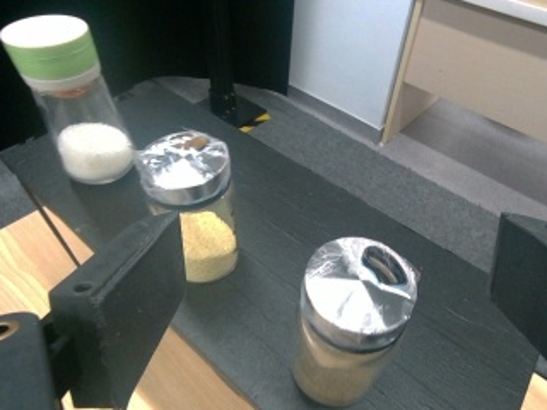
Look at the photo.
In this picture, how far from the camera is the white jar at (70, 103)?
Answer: 0.341m
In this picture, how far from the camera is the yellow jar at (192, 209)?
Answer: 0.259m
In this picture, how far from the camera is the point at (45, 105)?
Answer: 0.345m
